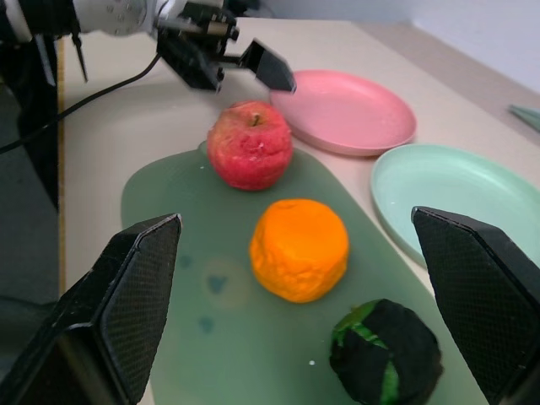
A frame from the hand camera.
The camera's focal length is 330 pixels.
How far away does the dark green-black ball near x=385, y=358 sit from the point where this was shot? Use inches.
6.8 inches
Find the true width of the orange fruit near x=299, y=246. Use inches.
2.7 inches
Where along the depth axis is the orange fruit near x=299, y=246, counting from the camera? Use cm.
21.3 centimeters
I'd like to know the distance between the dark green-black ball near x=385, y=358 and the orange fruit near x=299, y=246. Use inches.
3.1 inches
